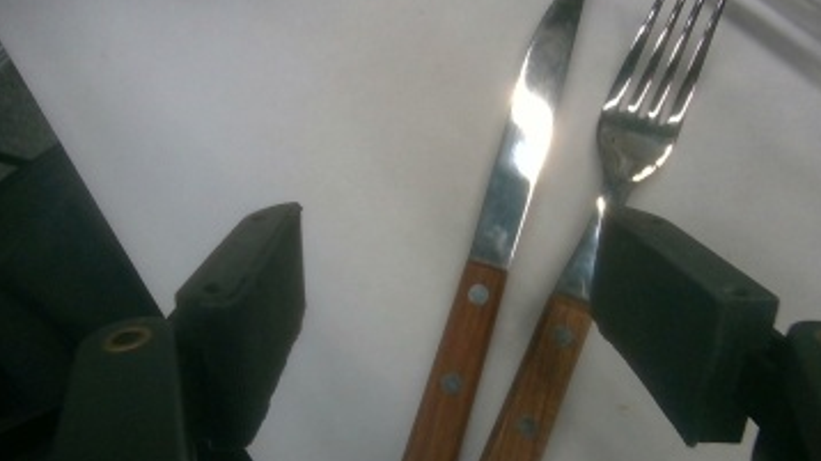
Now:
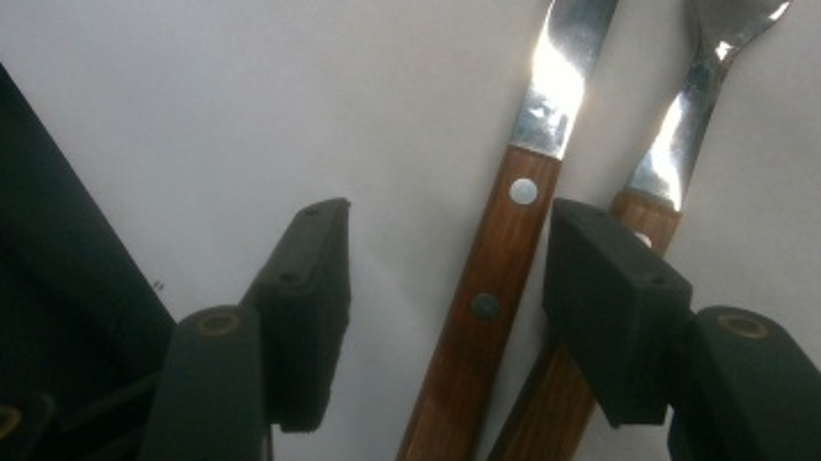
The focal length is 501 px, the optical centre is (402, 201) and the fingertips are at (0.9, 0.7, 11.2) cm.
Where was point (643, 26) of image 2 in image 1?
[567, 167]
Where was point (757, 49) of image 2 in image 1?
[651, 183]
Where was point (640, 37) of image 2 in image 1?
[565, 176]
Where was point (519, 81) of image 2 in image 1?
[475, 210]
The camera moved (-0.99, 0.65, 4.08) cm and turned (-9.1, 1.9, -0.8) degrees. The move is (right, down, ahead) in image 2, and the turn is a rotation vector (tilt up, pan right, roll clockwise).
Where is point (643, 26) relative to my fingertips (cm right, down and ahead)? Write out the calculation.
Match in image 1: (567, 167)
Lens distortion: small
Without the rotation = (567, 167) rotated by (9.1, -1.9, 0.8) degrees = (553, 89)
Disparity in x = 553 - 643 = -90 px
Pixels from centre = 553 - 402 = 151 px
Depth = (focal length * move right - pixels from centre * move ahead) / disparity = (501 * (-0.99) - 151 * 4.08) / (-90) = (-495.99 - 616.08) / (-90) = -1112.07 / (-90) = 12.4 cm
Right of the camera = (x - centre x) * depth / focal length = (643 - 402) * 12.4 / 501 = 6.0 cm
Down from the camera = (y - centre y) * depth / focal length = (26 - 201) * 12.4 / 501 = -4.3 cm
Offset = (right, down, depth) - fingertips = (6.0, -4.3, 12.4) - (0.9, 0.7, 11.2) = (5.1, -5.0, 1.2) cm
Would the fingertips close on that exact spot? no
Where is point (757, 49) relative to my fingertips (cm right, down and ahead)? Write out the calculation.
Match in image 1: (651, 183)
Lens distortion: small
Without the rotation = (651, 183) rotated by (9.1, -1.9, 0.8) degrees = (636, 107)
Disparity in x = 636 - 757 = -121 px
Pixels from centre = 636 - 402 = 234 px
Depth = (focal length * move right - pixels from centre * move ahead) / disparity = (501 * (-0.99) - 234 * 4.08) / (-121) = (-495.99 - 954.72) / (-121) = -1450.71 / (-121) = 12.0 cm
Right of the camera = (x - centre x) * depth / focal length = (757 - 402) * 12.0 / 501 = 8.5 cm
Down from the camera = (y - centre y) * depth / focal length = (49 - 201) * 12.0 / 501 = -3.6 cm
Offset = (right, down, depth) - fingertips = (8.5, -3.6, 12.0) - (0.9, 0.7, 11.2) = (7.6, -4.3, 0.8) cm
Would the fingertips close on that exact spot? no
